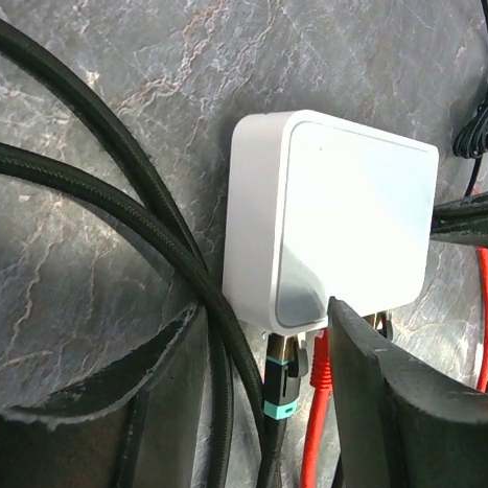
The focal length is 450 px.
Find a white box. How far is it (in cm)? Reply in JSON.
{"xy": [346, 208], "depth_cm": 15.3}
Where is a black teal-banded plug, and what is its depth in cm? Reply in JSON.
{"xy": [284, 380], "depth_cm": 15.3}
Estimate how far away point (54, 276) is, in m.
0.120
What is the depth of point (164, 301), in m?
0.144
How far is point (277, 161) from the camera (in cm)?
13.0
